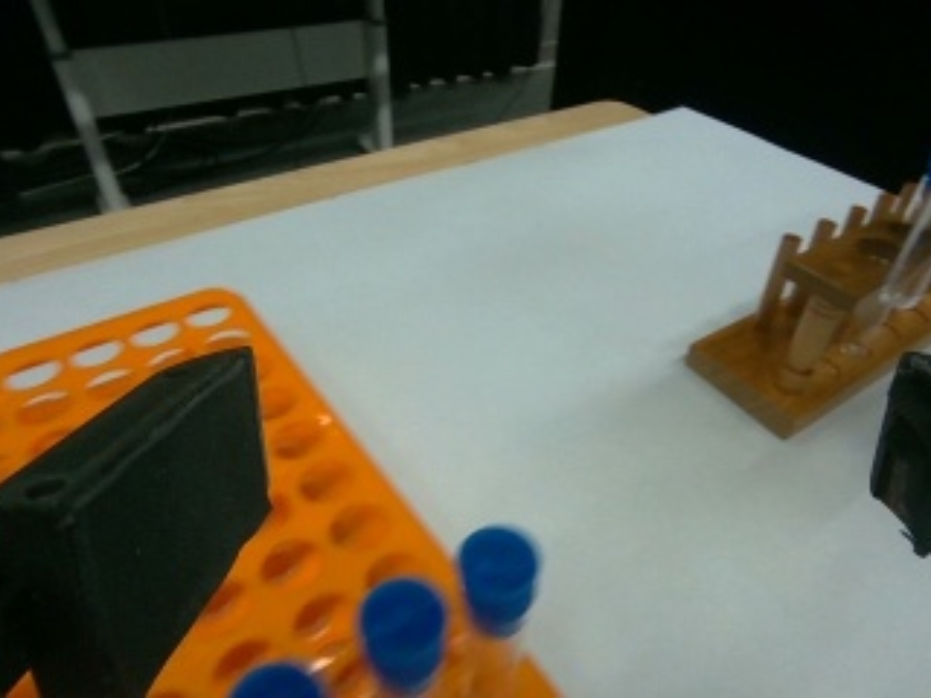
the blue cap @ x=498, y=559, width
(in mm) The real-world width of the blue cap @ x=498, y=559 is close to 13 mm.
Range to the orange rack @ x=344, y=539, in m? From where the picture was taken, the orange rack @ x=344, y=539 is about 0.20 m away.
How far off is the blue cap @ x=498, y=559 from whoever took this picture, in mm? From the viewpoint of this photo, the blue cap @ x=498, y=559 is 123 mm away.
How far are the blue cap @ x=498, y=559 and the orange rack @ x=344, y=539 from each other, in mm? The blue cap @ x=498, y=559 and the orange rack @ x=344, y=539 sit about 96 mm from each other.
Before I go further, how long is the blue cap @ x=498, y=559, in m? Lengthwise, the blue cap @ x=498, y=559 comes in at around 0.02 m.
